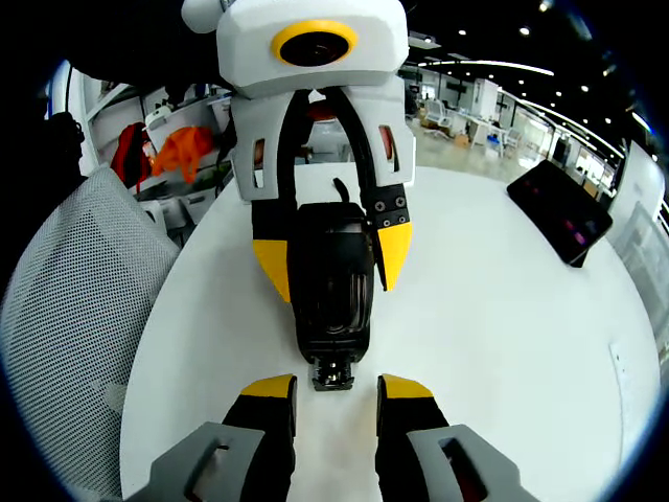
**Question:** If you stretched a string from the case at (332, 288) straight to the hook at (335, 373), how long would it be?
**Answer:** about 6.0 centimeters

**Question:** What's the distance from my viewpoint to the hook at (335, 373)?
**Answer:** about 12.7 centimeters

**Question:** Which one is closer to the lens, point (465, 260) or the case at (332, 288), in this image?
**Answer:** the case at (332, 288)

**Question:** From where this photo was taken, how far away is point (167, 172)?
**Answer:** about 77.1 centimeters

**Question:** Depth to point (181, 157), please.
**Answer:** about 70.9 centimeters

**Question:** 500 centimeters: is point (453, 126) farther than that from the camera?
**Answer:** no

